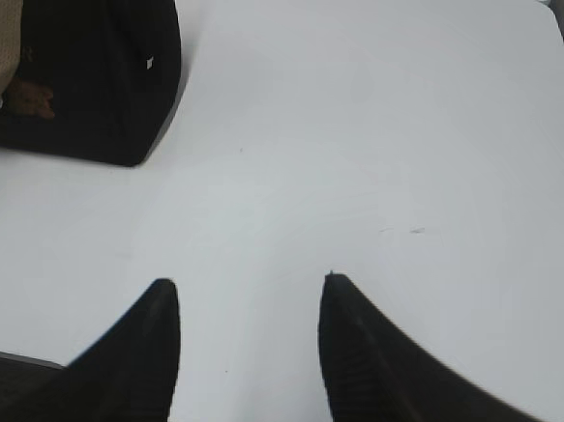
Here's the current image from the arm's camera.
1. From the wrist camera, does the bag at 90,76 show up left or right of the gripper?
left
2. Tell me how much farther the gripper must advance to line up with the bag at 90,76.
approx. 271mm
